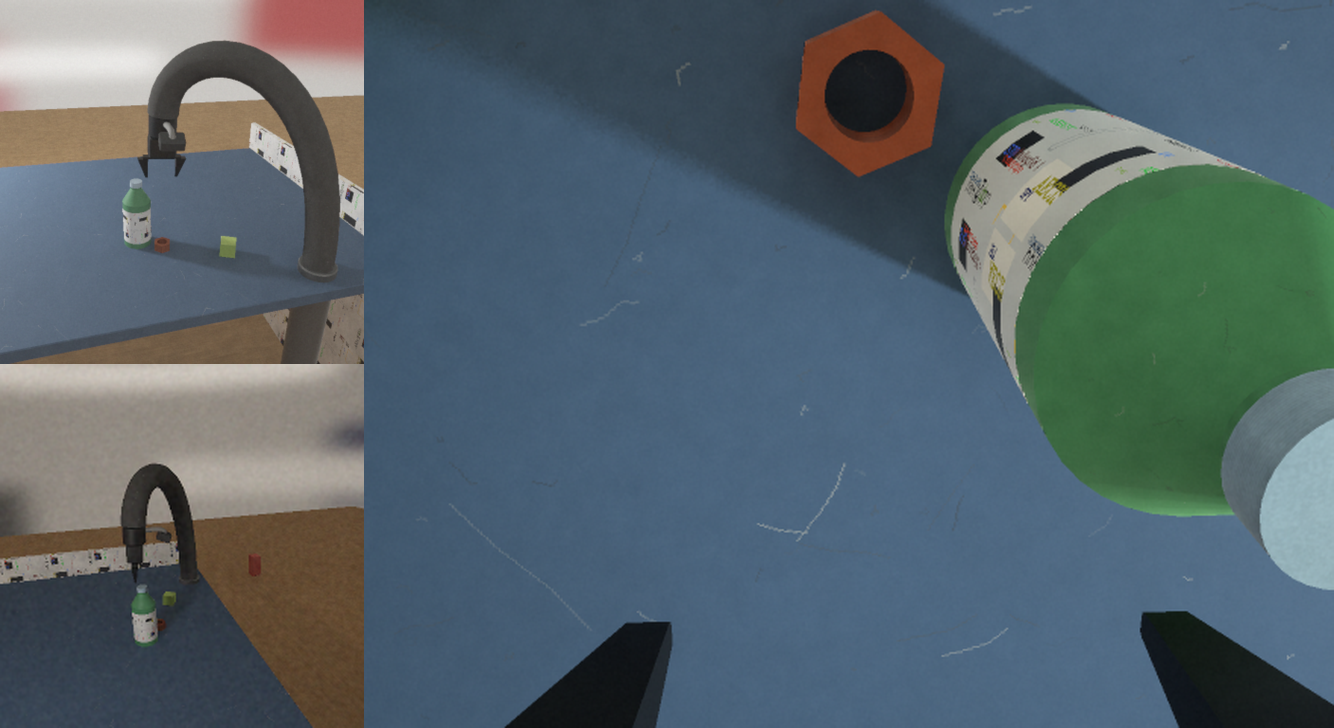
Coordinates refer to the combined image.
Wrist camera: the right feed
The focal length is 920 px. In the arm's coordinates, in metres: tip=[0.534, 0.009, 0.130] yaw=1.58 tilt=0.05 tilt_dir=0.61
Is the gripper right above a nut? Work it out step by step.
Nut: at (906, 122)
Where the gripper would land: (850, 278)
Error right in the image ≈ 0.015 m
Error up in the image ≈ 0.051 m
Image right, in the arm's axes = (cos(yaw), sin(yaw)) = (cos(1.58), sin(1.58)) = (-0.009, 1.000)
Image up, in the arm's axes = (-sin(yaw), cos(yaw)) = (-1.000, -0.009)
Move = error right · image right + error up · image up = 0.015 · (-0.009, 1.000) + 0.051 · (-1.000, -0.009) = (-0.051, 0.015) m
New position = tip + move = (0.534, 0.009) + (-0.051, 0.015) = (0.483, 0.024) m
Length of the move = √((-0.051)² + 0.015²) = 0.053 m
Lined up (within 0.02 m)? 0.053 ≥ 0.02, so no
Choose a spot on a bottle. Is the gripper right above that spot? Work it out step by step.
Bottle: at (1161, 320)
Where the gripper would land: (850, 278)
Error right in the image ≈ 0.046 m
Error up in the image ≈ 0.034 m, after correcting for the viewing angle (in raw pixels, the point is below the landing spot)
Image right, in the arm's axes = (cos(yaw), sin(yaw)) = (cos(1.58), sin(1.58)) = (-0.009, 1.000)
Image up, in the arm's axes = (-sin(yaw), cos(yaw)) = (-1.000, -0.009)
Move = error right · image right + error up · image up = 0.046 · (-0.009, 1.000) + 0.034 · (-1.000, -0.009) = (-0.034, 0.046) m
New position = tip + move = (0.534, 0.009) + (-0.034, 0.046) = (0.500, 0.055) m
Length of the move = √((-0.034)² + 0.046²) = 0.057 m
Lined up (within 0.02 m)? 0.057 ≥ 0.02, so no
